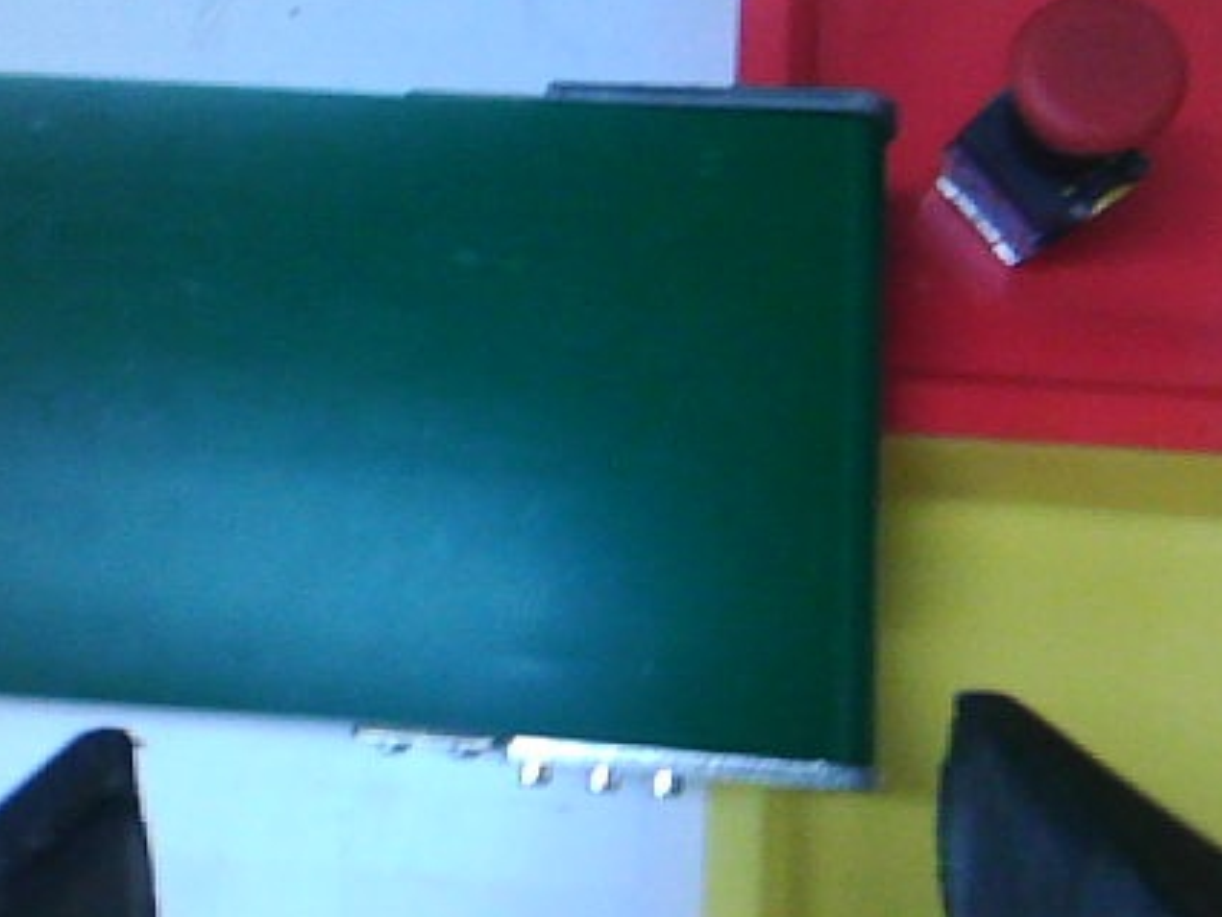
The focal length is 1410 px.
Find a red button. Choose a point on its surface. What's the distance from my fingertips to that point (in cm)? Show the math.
Where the fingertips would meet: at (557, 820), depth ≈ 11.7 cm
Red button: at (1099, 61), depth ≈ 31.2 cm
Ahead = object depth − fingertip depth = 31.2 − 11.7 = 19.5 cm
Right of the fingertips ≈ 12.0 cm
Down from the fingertips ≈ -11.4 cm
Distance = √(ahead² + right² + down²) = √(19.5² + 12.0² + (-11.4)²) = 25.6 cm
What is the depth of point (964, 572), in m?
0.362
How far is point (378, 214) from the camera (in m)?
0.325
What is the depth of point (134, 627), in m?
0.309
